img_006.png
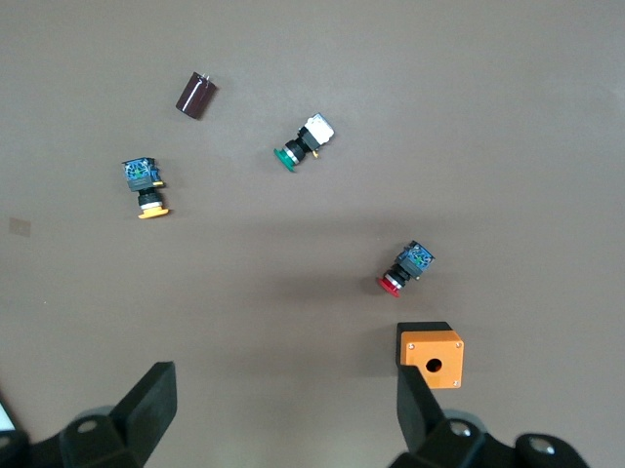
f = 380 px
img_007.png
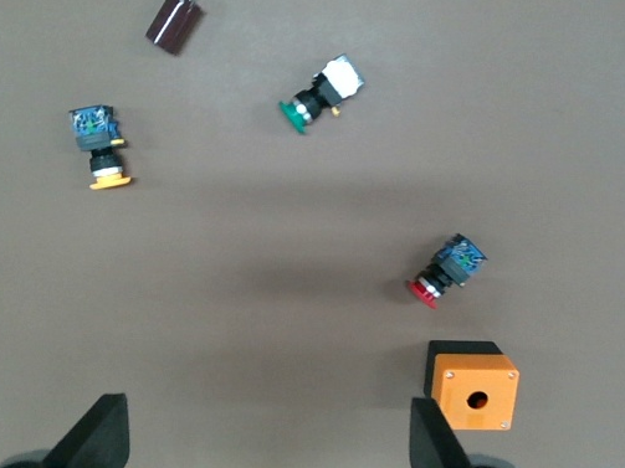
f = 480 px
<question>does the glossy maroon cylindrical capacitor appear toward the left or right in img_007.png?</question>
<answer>left</answer>
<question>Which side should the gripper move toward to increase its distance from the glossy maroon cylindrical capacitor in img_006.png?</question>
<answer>right</answer>
